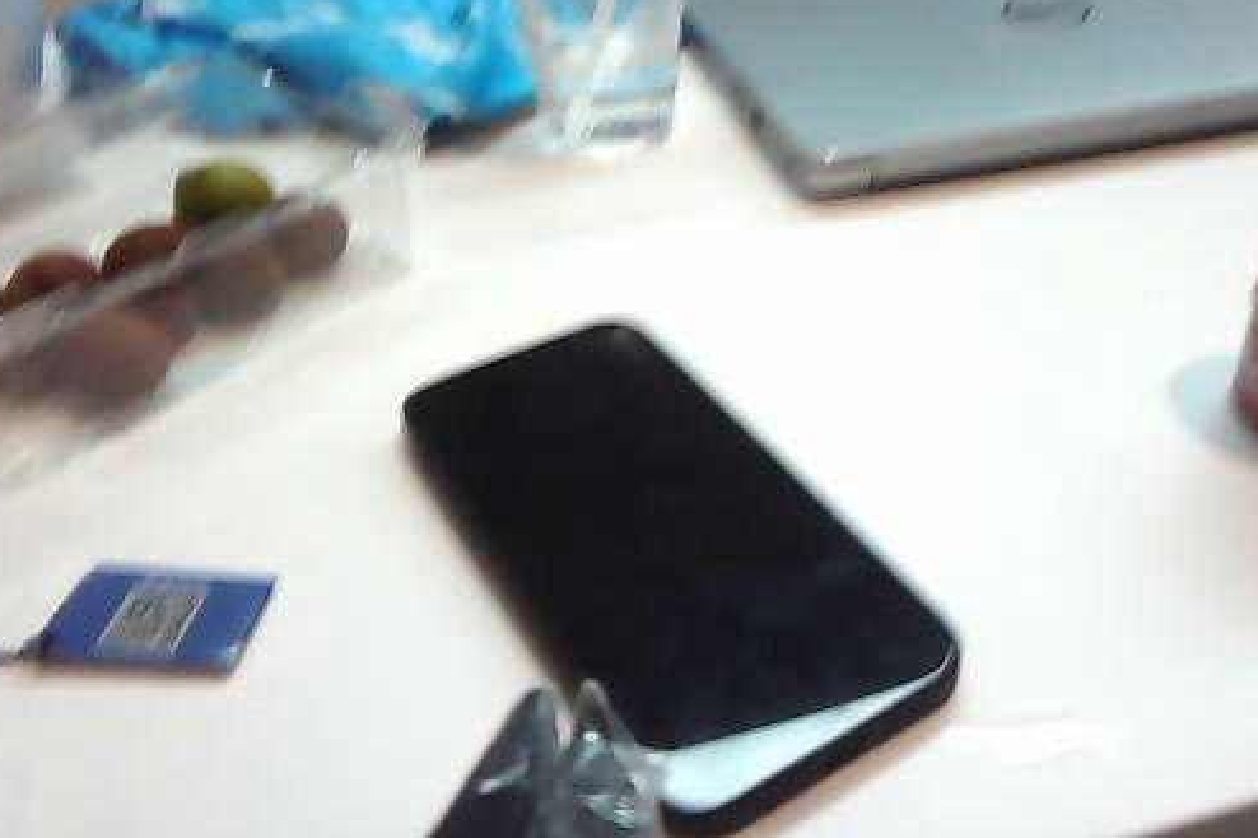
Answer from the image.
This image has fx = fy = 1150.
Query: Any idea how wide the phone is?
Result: 3 inches, roughly.
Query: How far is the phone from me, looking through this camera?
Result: I'd say 11 inches.
